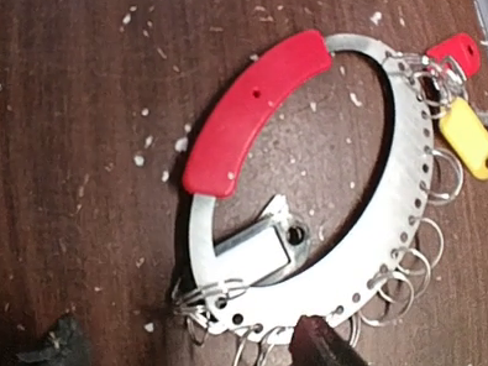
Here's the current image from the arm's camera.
(1) If you slide a card upward over the picture from the bottom, which of the yellow-tagged key at [462, 127] or the red-tagged key at [460, 47] disappears later?
Solution: the red-tagged key
(2) Compared with the red-tagged key at [460, 47], does the yellow-tagged key at [462, 127] have more room between it and the photo's bottom edge?
Solution: no
(3) If the camera had to face the yellow-tagged key at [462, 127] squarely, which way would it rotate, left or right?
Solution: right
(4) If this photo were cut into a left photo and a right photo, which one, right or left, would the yellow-tagged key at [462, 127] mostly fit into?
Solution: right
